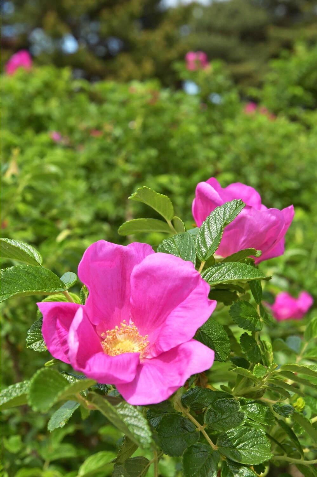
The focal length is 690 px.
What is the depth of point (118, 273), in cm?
32.5
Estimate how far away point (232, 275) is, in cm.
31.8
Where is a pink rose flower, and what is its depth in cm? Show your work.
Pixel: (133, 322)
Endpoints: (37, 303), (213, 352)
Apparent span = sqrt((213 - 37)^2 + (352 - 303)^2) = 183 px
Physical span: about 8.2 cm
Distance = focal length * physical span / apparent span = 690 * 8.2 / 183 = 30.9 cm
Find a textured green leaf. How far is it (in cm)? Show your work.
Pixel: (124, 419)
Endpoints: (89, 392), (151, 439)
Apparent span = sqrt((151 - 89)^2 + (439 - 392)^2) = 78 px
Physical span: about 3.1 cm
Distance = focal length * physical span / apparent span = 690 * 3.1 / 78 = 27.4 cm
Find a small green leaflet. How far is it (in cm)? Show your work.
Pixel: (232, 273)
Endpoints: (201, 274), (269, 276)
Apparent span = sqrt((269 - 201)^2 + (276 - 274)^2) = 68 px
Physical span: about 3.2 cm
Distance = focal length * physical span / apparent span = 690 * 3.2 / 68 = 32.5 cm
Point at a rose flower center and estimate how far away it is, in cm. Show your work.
Pixel: (123, 340)
Endpoints: (101, 342), (147, 337)
Apparent span = sqrt((147 - 101)^2 + (342 - 337)^2) = 46 px
Physical span: about 2.2 cm
Distance = focal length * physical span / apparent span = 690 * 2.2 / 46 = 33.0 cm
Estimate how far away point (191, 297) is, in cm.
30.6
